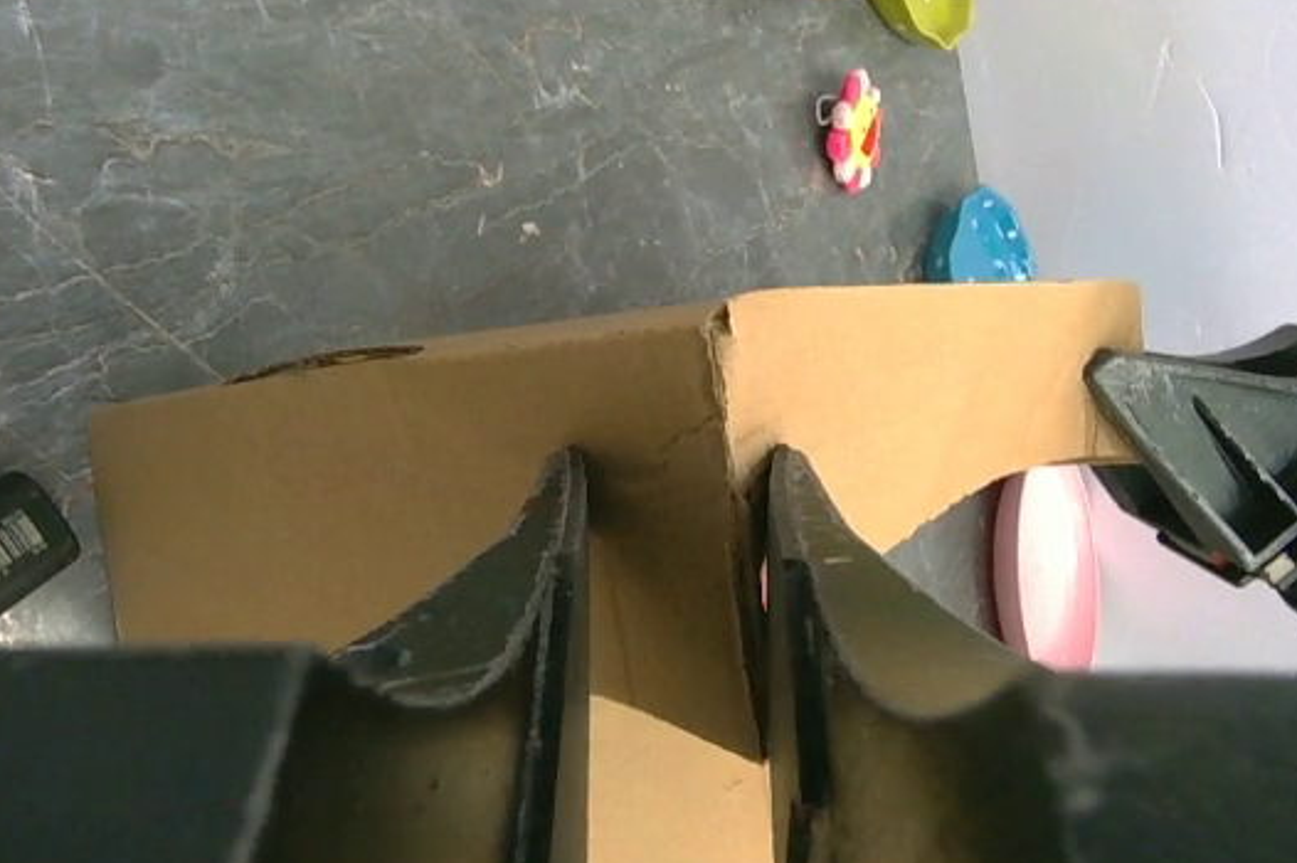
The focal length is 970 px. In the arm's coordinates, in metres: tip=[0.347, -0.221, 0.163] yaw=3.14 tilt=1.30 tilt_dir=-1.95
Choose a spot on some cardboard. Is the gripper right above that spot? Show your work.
Cardboard: at (284, 506)
Going straight down, the gripper lands at: (195, 510)
Offset right in the image ≈ -0.018 m (as if seen from straight overhead; perspective puts the point's pixel right of the landing spot)
Offset up in the image ≈ -0.003 m
Image right, in the arm's axes = (cos(yaw), sin(yaw)) = (cos(3.14), sin(3.14)) = (-1.000, 0.002)
Image up, in the arm's axes = (-sin(yaw), cos(yaw)) = (-0.002, -1.000)
Move = offset right * image right + offset up * image up = -0.018 * (-1.000, 0.002) + (-0.003) * (-0.002, -1.000) = (0.018, 0.003) m
New position = tip + move = (0.347, -0.221) + (0.018, 0.003) = (0.365, -0.218) m
Length of the move = sqrt(0.018^2 + 0.003^2) = 0.018 m
Lined up (within 0.02 m)? 0.018 < 0.02, so yes
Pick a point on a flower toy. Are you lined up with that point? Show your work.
Flower toy: at (856, 117)
Going straight down, the gripper lands at: (195, 510)
Offset right in the image ≈ 0.328 m
Offset up in the image ≈ 0.231 m
Image right, in the arm's axes = (cos(yaw), sin(yaw)) = (cos(3.14), sin(3.14)) = (-1.000, 0.002)
Image up, in the arm's axes = (-sin(yaw), cos(yaw)) = (-0.002, -1.000)
Move = offset right * image right + offset up * image up = 0.328 * (-1.000, 0.002) + 0.231 * (-0.002, -1.000) = (-0.328, -0.230) m
New position = tip + move = (0.347, -0.221) + (-0.328, -0.230) = (0.019, -0.451) m
Length of the move = sqrt((-0.328)^2 + (-0.230)^2) = 0.401 m
Lined up (within 0.02 m)? 0.401 >= 0.02, so no
